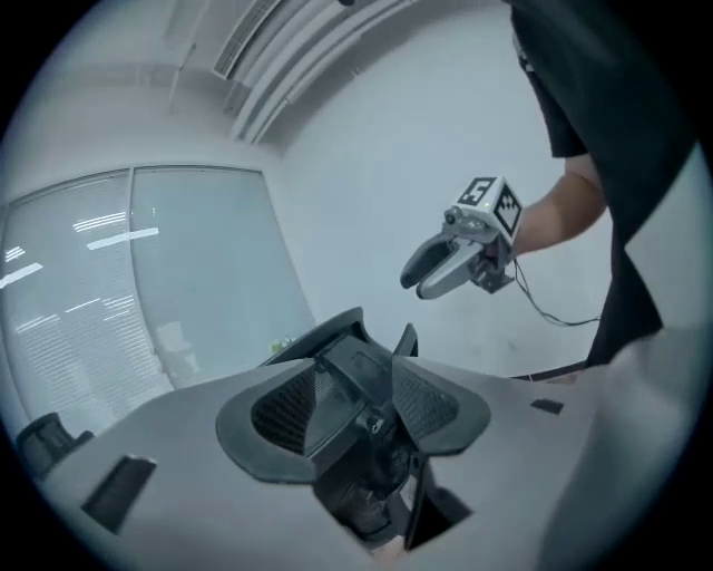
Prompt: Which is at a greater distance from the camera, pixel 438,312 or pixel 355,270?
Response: pixel 355,270

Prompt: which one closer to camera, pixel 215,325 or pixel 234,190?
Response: pixel 215,325

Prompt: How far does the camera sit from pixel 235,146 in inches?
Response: 42.0 inches

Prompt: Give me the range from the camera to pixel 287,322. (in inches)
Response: 47.8 inches

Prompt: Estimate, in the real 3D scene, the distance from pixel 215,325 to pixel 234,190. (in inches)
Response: 40.0 inches

